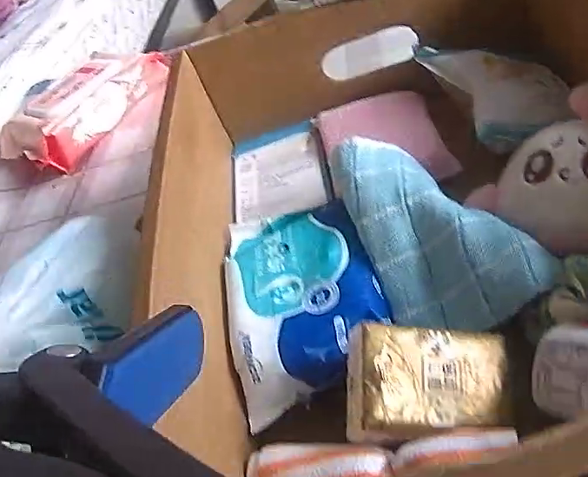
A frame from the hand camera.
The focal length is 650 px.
Of pixel (x=500, y=16) and the pink plush doll seen at (x=581, y=171), which is a longer way from the camera?
A: pixel (x=500, y=16)
B: the pink plush doll seen at (x=581, y=171)
A
Depth to the gold packet seen at (x=433, y=370), please.
A: 29cm
B: 42cm
C: 14cm
D: 20cm
A
need distance the blue wipes pack seen at (x=303, y=292) to the cardboard box seen at (x=190, y=188)
A: 18cm
B: 10cm
C: 6cm
B
Work out how far the pink plush doll seen at (x=581, y=171) is from the teal towel seen at (x=433, y=240).
A: 9cm
B: 5cm
A
Find the depth of the blue wipes pack seen at (x=303, y=292).
A: 21cm
B: 36cm
B
